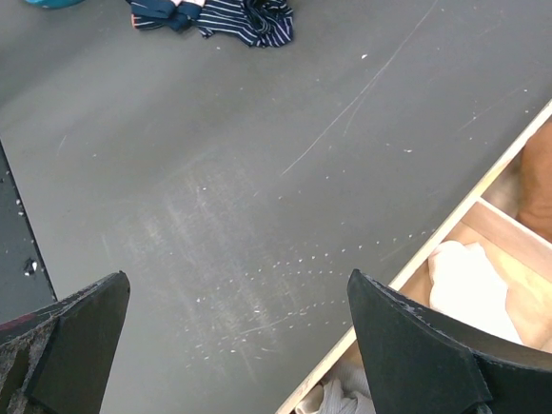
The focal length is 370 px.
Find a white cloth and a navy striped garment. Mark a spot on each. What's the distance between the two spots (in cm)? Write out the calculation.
White cloth: at (468, 290), depth ≈ 27.2 cm
Navy striped garment: at (261, 23), depth ≈ 38.9 cm
Difference across the image ≈ 30.1 cm
Depth difference = 38.9 - 27.2 = 11.7 cm
Total distance = √(difference across the image² + depth difference²) = √(30.1² + 11.7²) = 32.3 cm
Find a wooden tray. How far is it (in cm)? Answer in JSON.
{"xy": [519, 254], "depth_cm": 28.9}
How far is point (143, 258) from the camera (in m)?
0.375
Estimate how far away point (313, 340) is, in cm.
32.0
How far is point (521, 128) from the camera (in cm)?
32.6
